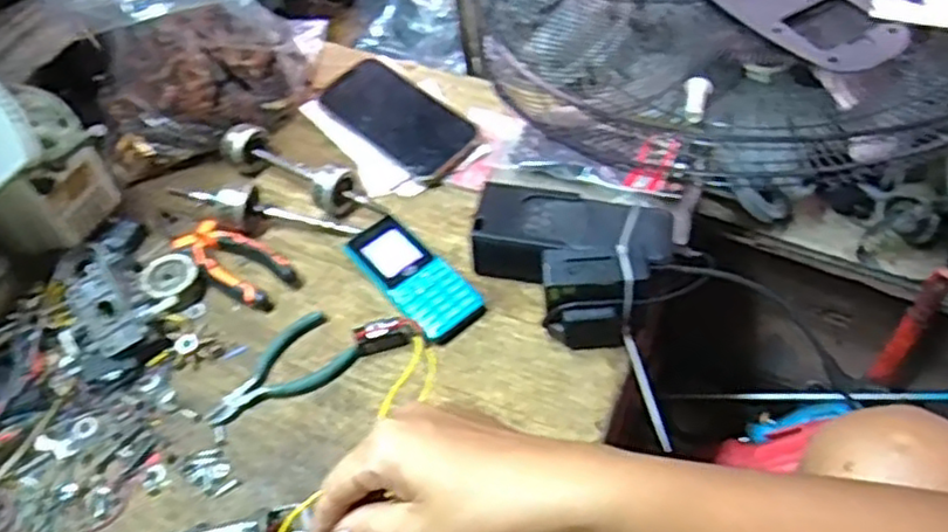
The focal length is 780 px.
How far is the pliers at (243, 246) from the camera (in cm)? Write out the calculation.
Edges: (196, 224), (299, 289)
Physical span across the line of sight ≈ 10.3 cm
Span in the image = √((299 - 196)² + (289 - 224)²) = 122 px
Distance = focal length × physical span / span in the image = 780 × 10.3 / 122 = 65.9 cm
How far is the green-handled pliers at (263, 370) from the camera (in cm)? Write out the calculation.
Edges: (207, 420), (356, 347)
Physical span across the line of sight ≈ 12.6 cm
Span in the image = √((356 - 207)² + (420 - 347)²) = 166 px
Distance = focal length × physical span / span in the image = 780 × 12.6 / 166 = 59.2 cm
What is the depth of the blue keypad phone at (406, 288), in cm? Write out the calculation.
Edges: (366, 229), (465, 328)
Physical span across the line of sight ≈ 11.5 cm
Span in the image = √((465 - 366)² + (328 - 229)²) = 140 px
Distance = focal length × physical span / span in the image = 780 × 11.5 / 140 = 64.1 cm
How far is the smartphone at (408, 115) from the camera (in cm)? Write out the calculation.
Edges: (341, 74), (460, 163)
Physical span across the line of sight ≈ 14.1 cm
Span in the image = √((460 - 341)² + (163 - 74)²) = 149 px
Distance = focal length × physical span / span in the image = 780 × 14.1 / 149 = 73.8 cm
